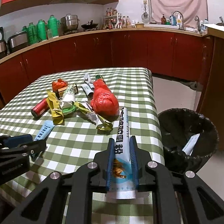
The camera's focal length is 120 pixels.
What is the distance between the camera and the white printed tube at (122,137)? 124 mm.
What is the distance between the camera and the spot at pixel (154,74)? 1807 mm.
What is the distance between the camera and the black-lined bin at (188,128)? 387 mm.
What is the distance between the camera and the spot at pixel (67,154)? 162 mm.
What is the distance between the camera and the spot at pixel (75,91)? 308 mm.
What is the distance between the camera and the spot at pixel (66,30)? 1426 mm.
